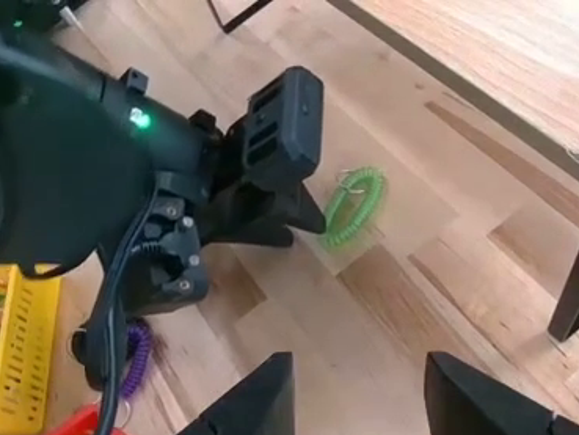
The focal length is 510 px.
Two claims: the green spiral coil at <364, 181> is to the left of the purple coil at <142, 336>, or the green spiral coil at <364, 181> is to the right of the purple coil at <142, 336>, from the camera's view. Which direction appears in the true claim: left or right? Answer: Right.
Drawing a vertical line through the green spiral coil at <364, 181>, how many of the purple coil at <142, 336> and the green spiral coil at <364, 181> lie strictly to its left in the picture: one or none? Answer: One.
